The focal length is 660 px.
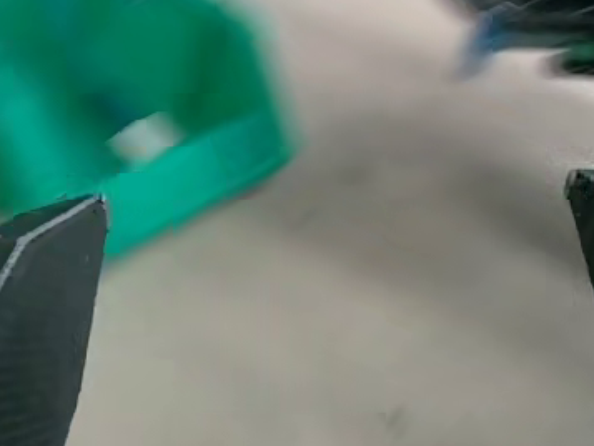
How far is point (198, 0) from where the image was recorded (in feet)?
0.91

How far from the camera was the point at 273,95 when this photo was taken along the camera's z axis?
0.906ft

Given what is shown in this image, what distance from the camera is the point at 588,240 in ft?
0.32

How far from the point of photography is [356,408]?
9.52 inches

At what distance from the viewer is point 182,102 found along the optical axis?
0.967 feet

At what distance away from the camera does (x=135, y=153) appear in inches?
11.45

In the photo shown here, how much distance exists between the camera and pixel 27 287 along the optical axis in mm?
70

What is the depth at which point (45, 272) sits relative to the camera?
76 millimetres

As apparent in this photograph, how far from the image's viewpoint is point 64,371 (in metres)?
0.08
